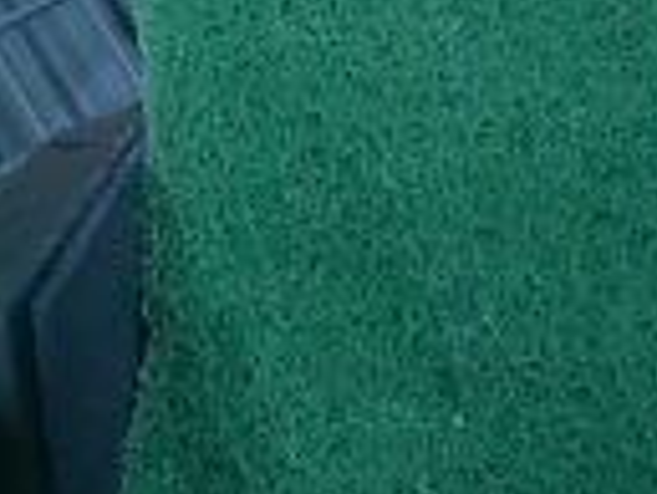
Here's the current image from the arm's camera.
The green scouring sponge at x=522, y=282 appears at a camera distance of 8 cm.
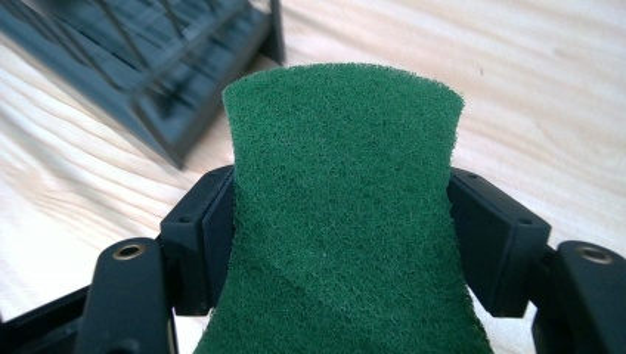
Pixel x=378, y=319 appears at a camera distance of 7 cm.
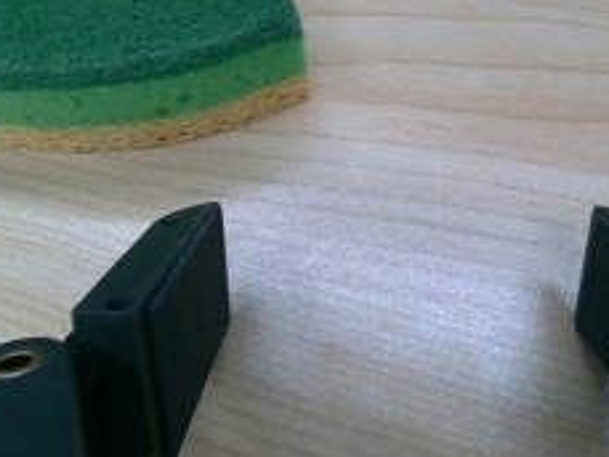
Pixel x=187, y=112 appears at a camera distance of 12 cm.
